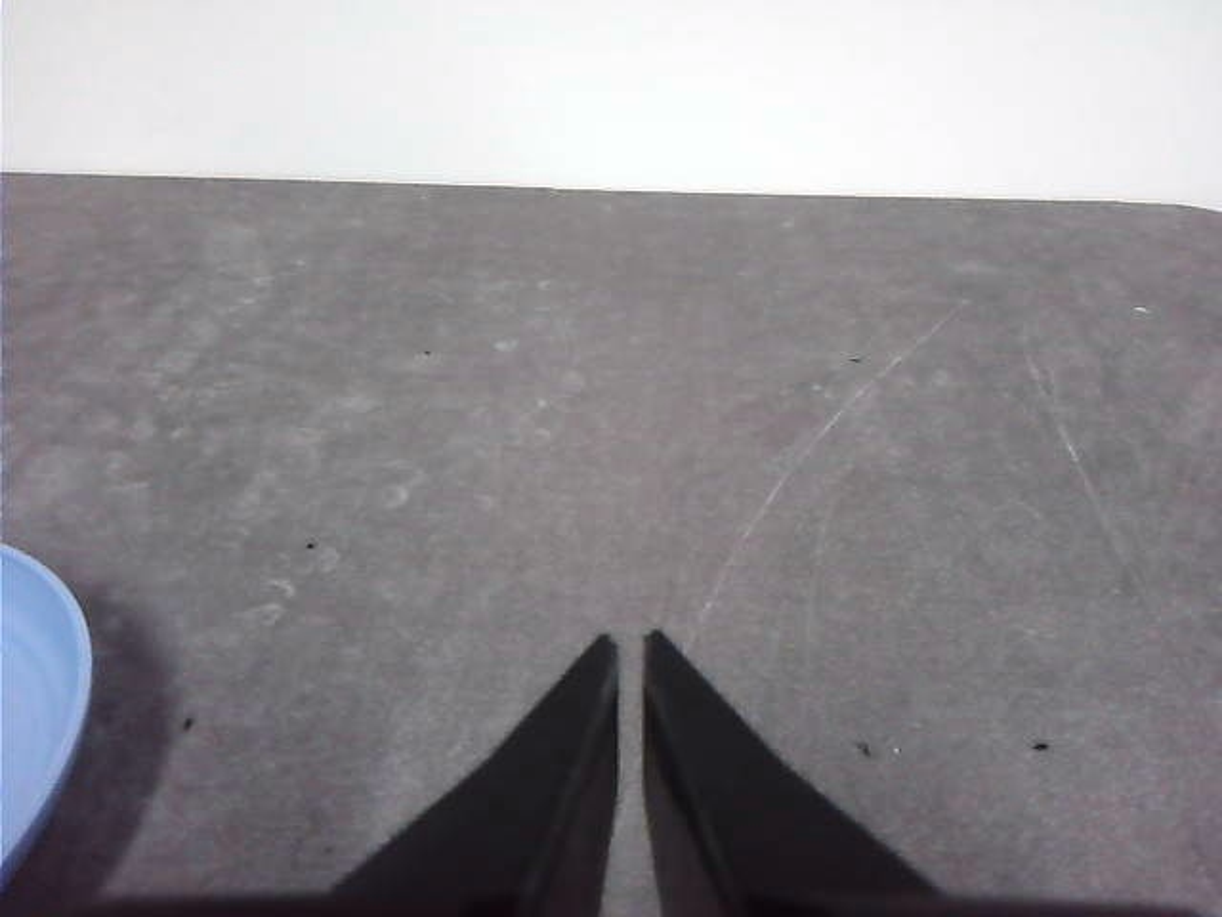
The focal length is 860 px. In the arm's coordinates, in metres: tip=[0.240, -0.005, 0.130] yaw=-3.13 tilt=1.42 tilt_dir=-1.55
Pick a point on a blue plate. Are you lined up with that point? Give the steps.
Blue plate: pixel (39, 698)
Going straight down, the gripper lands: below the picture
Offset right in the picture ≈ -0.170 m
Offset up in the picture ≈ 0.086 m
Picture right, in the arm's axes = (cos(yaw), sin(yaw)) = (cos(-3.13), sin(-3.13)) = (-1.000, -0.012)
Picture up, in the arm's axes = (-sin(yaw), cos(yaw)) = (0.012, -1.000)
Move = offset right × picture right + offset up × picture up = -0.170 × (-1.000, -0.012) + 0.086 × (0.012, -1.000) = (0.171, -0.084) m
Target = tip + move = (0.240, -0.005) + (0.171, -0.084) = (0.411, -0.089) m
Length of the move = √(0.171² + (-0.084)²) = 0.191 m
Lined up (within 0.02 m)? 0.191 ≥ 0.02, so no
